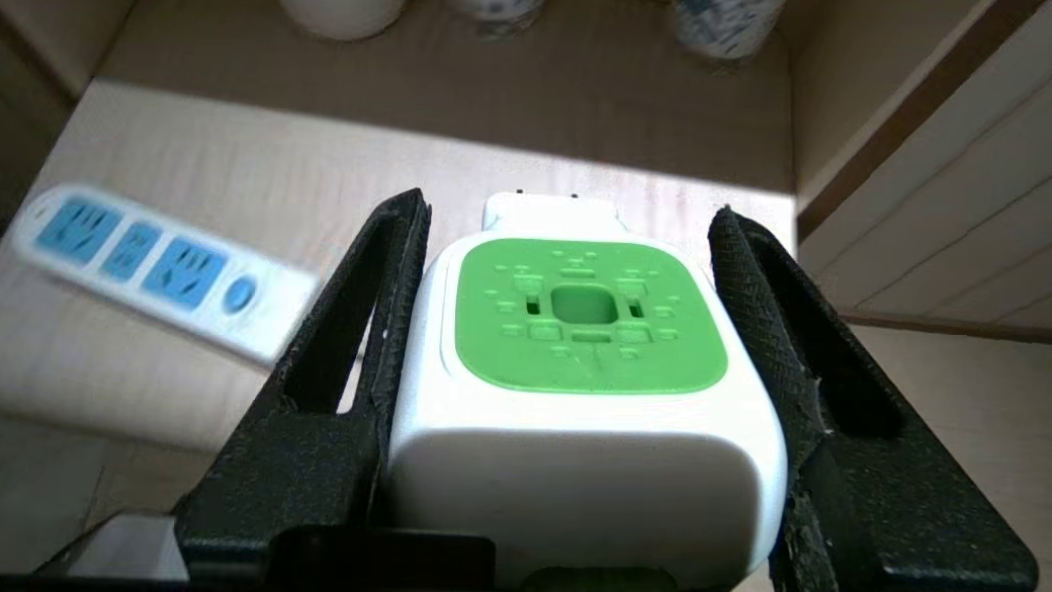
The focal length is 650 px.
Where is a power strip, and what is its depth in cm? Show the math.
Location: (174, 272)
Endpoints: (140, 312), (179, 223)
Span in pixels = √((179 - 140)² + (312 - 223)²) = 97 px
Actual span ≈ 5.1 cm
Distance from the camera = focal length · actual span / span in pixels = 650 · 5.1 / 97 = 34.2 cm
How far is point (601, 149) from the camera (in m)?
0.416
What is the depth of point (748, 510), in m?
0.068
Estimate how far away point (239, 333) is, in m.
0.322
